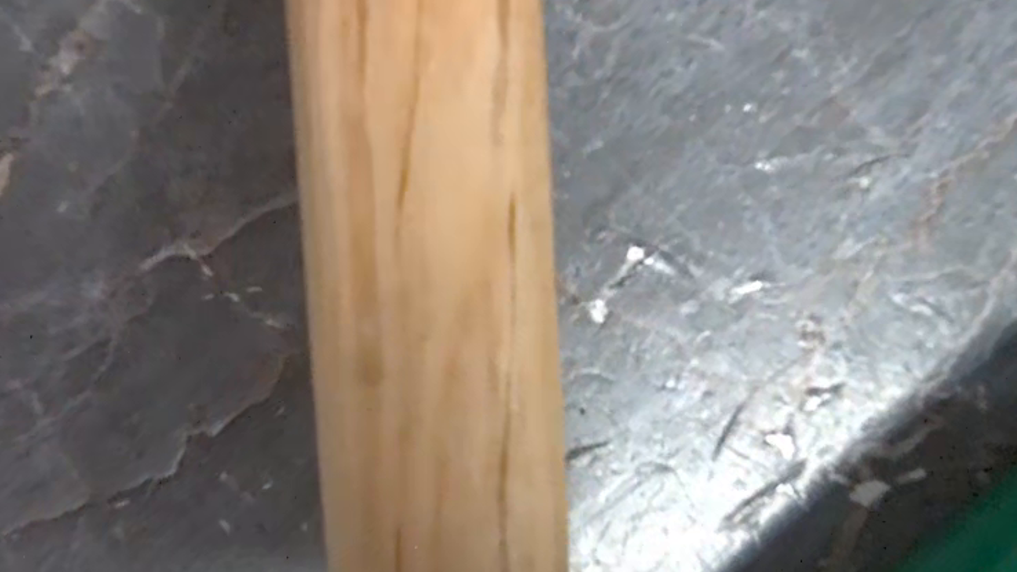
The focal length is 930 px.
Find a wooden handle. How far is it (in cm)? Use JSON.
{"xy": [430, 200], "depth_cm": 8.5}
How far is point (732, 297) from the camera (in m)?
0.127
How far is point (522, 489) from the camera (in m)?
0.090
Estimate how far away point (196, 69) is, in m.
0.115
